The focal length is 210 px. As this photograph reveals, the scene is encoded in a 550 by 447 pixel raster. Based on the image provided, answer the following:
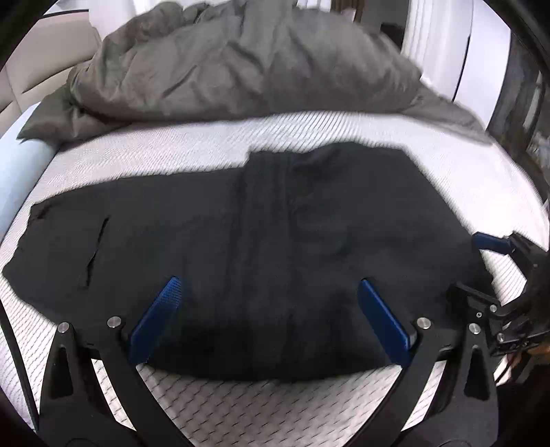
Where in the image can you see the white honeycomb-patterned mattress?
[275,406]

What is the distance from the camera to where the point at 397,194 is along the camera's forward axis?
0.209m

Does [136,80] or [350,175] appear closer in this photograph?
[350,175]

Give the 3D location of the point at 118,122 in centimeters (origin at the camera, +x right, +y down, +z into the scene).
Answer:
(-36.3, -23.1, 37.5)

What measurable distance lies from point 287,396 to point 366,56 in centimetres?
64.2

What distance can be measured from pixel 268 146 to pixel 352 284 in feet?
0.905

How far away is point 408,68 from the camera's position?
0.444m

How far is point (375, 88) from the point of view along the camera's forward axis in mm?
423

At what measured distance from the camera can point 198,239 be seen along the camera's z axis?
0.178 metres

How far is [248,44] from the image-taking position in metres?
0.347

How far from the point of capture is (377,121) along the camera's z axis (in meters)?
0.471

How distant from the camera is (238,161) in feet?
1.043

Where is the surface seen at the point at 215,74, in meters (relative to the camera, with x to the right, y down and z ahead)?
(-0.116, -0.306, 0.366)

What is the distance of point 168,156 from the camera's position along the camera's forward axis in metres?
0.317

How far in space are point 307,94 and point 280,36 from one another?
0.157 meters

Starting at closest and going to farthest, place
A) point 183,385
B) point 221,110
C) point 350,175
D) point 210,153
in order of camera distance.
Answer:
1. point 183,385
2. point 350,175
3. point 210,153
4. point 221,110

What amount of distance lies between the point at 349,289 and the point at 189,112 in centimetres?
43.8

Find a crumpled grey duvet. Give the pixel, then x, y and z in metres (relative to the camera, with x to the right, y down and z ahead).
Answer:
(241,69), at (-0.061, -0.316, 0.366)

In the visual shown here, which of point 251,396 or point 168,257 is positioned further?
point 168,257

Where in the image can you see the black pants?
(268, 241)
